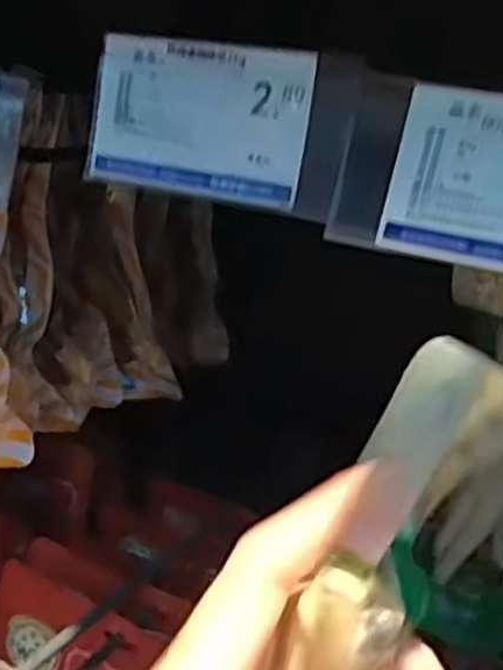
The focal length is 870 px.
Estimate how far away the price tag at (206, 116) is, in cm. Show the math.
Edges: (95, 95), (346, 141)
Physical size ≈ 7.1 cm
Size in pixels = √((346 - 95)² + (141 - 95)²) = 255 px
Distance = focal length × physical size / size in pixels = 870 × 7.1 / 255 = 24.2 cm
